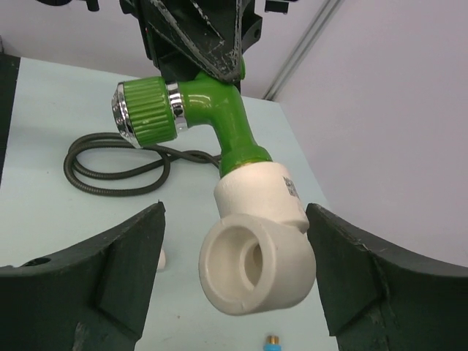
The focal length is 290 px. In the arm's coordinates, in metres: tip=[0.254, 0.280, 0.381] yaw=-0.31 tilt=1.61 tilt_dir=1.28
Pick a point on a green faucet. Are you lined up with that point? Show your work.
Green faucet: at (214, 111)
Going straight down, the gripper lands at: (234, 209)
Offset right in the image ≈ -0.023 m
Offset up in the image ≈ 0.045 m
Image right, in the arm's axes = (cos(yaw), sin(yaw)) = (cos(-0.31), sin(-0.31)) = (0.952, -0.305)
Image up, in the arm's axes = (-sin(yaw), cos(yaw)) = (0.305, 0.952)
Move = offset right × image right + offset up × image up = -0.023 × (0.952, -0.305) + 0.045 × (0.305, 0.952) = (-0.008, 0.050) m
Goal = tip + move = (0.254, 0.280) + (-0.008, 0.050) = (0.246, 0.330) m
Distance to move = √((-0.008)² + 0.050²) = 0.051 m
Lined up (within 0.02 m)? 0.051 ≥ 0.02, so no
